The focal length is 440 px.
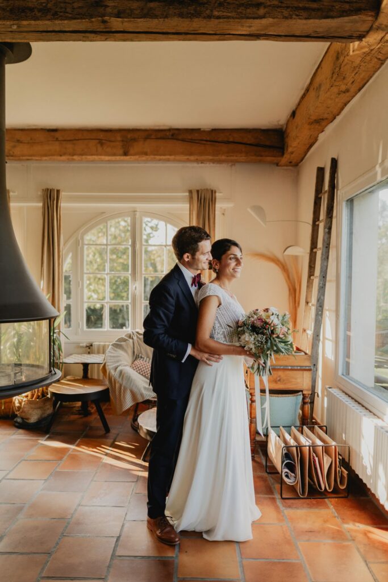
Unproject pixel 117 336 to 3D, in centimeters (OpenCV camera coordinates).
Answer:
(-100, 59, 566)

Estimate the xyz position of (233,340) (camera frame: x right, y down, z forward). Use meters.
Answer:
(0.23, 0.29, 2.58)

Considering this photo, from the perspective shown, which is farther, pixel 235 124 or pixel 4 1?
pixel 235 124

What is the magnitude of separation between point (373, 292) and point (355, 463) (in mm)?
1217

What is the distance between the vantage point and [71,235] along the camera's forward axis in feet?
18.5

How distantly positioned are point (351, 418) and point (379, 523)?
2.18 ft

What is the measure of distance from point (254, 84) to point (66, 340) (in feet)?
12.3

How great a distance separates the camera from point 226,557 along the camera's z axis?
231 centimetres

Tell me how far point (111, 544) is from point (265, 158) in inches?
163

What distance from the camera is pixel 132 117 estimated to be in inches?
183

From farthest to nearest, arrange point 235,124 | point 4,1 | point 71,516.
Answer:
point 235,124, point 71,516, point 4,1

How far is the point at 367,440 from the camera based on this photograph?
2803mm

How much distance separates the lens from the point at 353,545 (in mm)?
2461

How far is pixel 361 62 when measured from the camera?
2791 mm

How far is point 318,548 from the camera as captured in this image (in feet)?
7.97

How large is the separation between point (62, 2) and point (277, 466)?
3281 millimetres

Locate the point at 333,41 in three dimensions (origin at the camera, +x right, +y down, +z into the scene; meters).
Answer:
(0.78, -1.41, 2.46)

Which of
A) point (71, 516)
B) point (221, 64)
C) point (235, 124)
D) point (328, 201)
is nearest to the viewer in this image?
point (71, 516)

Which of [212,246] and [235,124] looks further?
[235,124]

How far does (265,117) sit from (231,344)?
305 cm

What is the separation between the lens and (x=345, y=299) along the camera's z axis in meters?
3.79

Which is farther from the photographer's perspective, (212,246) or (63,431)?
(63,431)

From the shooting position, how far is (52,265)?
5.41 metres
